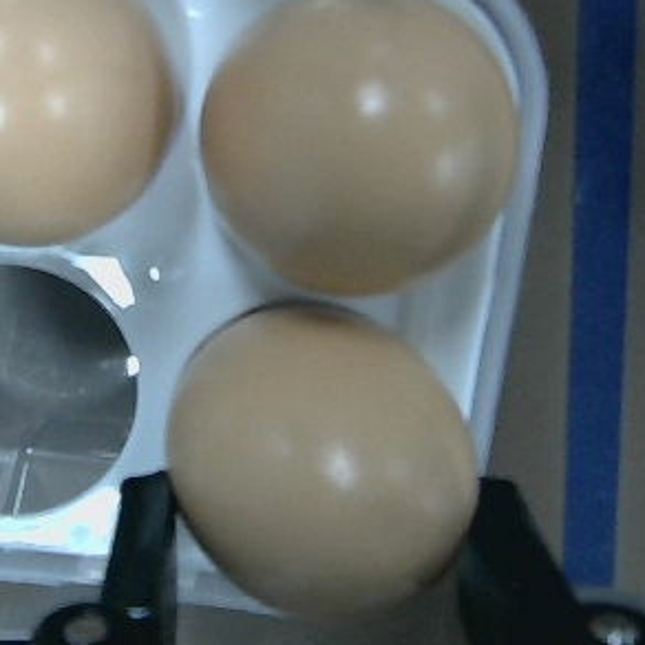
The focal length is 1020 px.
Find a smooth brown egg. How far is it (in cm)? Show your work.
Position in the image: (323, 467)
Endpoints: (230, 327), (410, 597)
Size in the image = √((410 - 230)² + (597 - 327)²) = 324 px
True size ≈ 4.5 cm
Distance = focal length × true size / size in the image = 1020 × 4.5 / 324 = 14.2 cm
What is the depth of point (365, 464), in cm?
13.4
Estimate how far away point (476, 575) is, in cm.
13.4
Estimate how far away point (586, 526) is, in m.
0.192
